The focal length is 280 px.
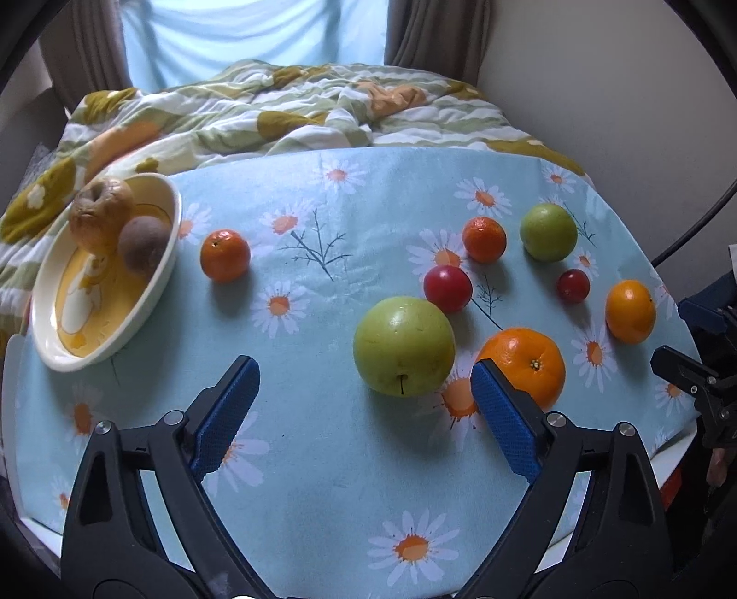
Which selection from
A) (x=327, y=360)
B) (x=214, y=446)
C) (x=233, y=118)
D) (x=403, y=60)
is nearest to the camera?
(x=214, y=446)

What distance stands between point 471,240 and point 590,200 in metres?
0.231

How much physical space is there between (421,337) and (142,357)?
0.624 feet

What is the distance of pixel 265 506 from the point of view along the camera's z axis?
0.116 m

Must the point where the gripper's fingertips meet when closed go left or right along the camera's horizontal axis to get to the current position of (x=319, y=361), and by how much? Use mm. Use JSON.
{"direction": "left", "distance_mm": 29}

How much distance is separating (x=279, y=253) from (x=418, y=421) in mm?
152

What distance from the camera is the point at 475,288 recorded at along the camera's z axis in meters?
0.203

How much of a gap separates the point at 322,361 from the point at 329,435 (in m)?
0.046

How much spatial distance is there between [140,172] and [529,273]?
2.544 ft

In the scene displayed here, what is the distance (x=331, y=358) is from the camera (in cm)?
16.9

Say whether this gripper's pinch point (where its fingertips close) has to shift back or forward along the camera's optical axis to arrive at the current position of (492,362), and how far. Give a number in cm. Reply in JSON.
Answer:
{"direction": "back", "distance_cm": 2.5}

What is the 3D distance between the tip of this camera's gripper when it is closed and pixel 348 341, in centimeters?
4.7

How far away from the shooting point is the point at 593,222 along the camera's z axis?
26.1 centimetres

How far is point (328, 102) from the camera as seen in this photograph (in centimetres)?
70.0

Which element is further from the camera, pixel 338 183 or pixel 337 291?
pixel 338 183

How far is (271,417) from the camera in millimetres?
146

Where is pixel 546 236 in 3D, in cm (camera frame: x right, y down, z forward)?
(14.4, -3.7, 19.3)

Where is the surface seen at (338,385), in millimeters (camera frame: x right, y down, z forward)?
(-17, 61, 160)

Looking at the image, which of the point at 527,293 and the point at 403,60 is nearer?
the point at 527,293

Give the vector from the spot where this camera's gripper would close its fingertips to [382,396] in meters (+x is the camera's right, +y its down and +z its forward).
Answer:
(0.010, 0.033, 0.028)

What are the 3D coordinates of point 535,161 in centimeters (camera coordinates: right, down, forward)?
(23.4, -16.8, 32.0)

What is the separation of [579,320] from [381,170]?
0.769 feet

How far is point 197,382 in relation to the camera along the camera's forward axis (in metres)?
0.151

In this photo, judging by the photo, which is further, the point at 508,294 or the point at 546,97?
the point at 546,97

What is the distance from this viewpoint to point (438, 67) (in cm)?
106.7

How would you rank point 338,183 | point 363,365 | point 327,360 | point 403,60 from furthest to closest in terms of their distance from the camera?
point 403,60 → point 338,183 → point 327,360 → point 363,365

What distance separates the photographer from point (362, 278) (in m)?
0.200
